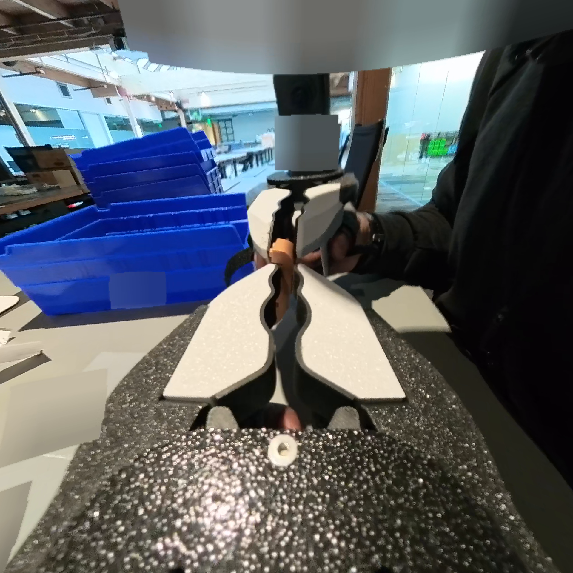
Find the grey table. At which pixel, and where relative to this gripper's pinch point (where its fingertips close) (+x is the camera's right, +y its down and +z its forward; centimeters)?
(77, 337), offset (-24.0, 7.0, 13.4)

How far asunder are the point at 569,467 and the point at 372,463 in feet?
0.634

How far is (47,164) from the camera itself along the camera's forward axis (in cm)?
203.6

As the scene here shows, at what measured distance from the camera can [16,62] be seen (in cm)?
482.8

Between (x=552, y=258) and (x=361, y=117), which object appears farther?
(x=361, y=117)

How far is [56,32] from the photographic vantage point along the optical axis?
439.2 cm

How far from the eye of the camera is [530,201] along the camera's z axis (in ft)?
0.536

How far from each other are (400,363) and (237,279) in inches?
9.91

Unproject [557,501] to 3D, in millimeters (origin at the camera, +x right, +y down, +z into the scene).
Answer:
(148, 118, 132)

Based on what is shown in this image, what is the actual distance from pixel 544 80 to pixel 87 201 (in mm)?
2775

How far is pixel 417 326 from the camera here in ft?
0.840

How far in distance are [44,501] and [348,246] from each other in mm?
278

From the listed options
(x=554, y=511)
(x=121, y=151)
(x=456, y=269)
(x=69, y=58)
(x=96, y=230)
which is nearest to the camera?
(x=554, y=511)

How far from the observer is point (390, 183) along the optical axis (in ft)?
14.764

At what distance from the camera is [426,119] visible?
10.943ft

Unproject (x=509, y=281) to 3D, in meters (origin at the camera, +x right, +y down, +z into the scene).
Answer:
(0.168, -0.003, 0.181)

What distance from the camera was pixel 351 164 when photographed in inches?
41.57

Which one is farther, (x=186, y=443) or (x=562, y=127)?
(x=562, y=127)
